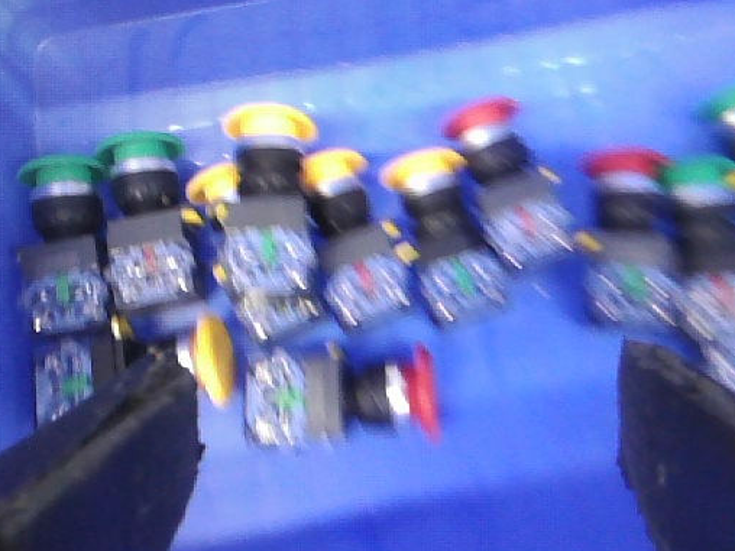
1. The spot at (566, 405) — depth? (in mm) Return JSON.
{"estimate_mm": 317}
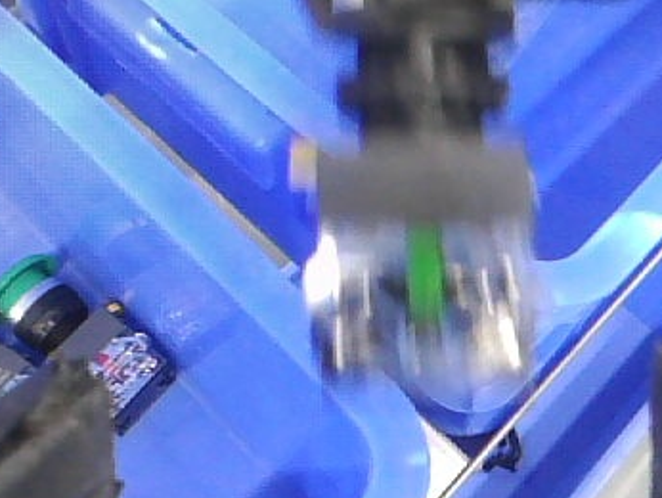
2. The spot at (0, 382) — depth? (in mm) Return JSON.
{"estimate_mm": 384}
